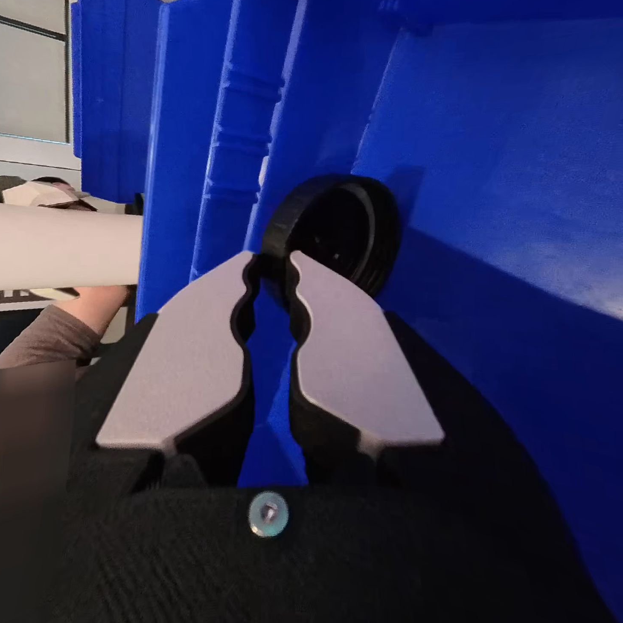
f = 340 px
The spot at (482, 466) sits 67 millimeters from the camera.
Of the two, the spot at (55, 152) and the spot at (263, 299), the farther is the spot at (55, 152).
The distance separating the spot at (55, 152) and the spot at (214, 477) is roughly 3221 millimeters.
The distance from the camera to the spot at (602, 561) is 123 millimeters.
Seen from the camera, the spot at (174, 383) lies at a depth of 75 millimeters.
